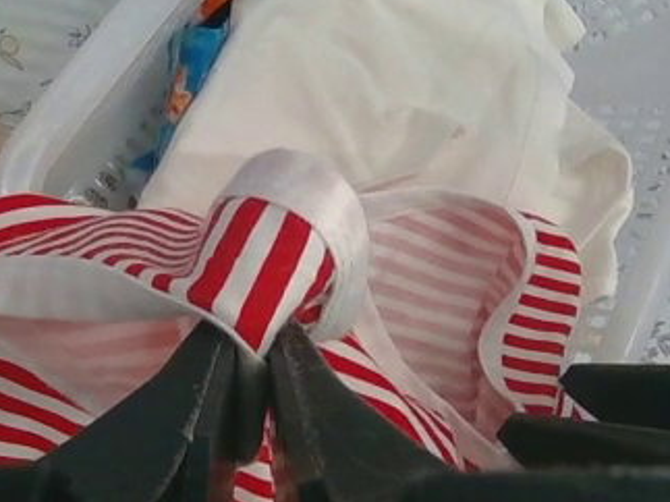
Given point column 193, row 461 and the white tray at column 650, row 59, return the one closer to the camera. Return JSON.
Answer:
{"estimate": "point column 193, row 461"}
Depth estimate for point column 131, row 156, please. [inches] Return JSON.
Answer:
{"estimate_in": 12.9}
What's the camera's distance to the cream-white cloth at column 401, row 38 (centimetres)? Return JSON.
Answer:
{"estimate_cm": 37.5}
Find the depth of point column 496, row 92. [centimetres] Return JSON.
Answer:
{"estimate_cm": 39.4}
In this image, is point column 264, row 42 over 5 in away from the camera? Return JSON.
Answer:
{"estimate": true}
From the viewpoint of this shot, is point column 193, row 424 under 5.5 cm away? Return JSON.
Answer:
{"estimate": false}
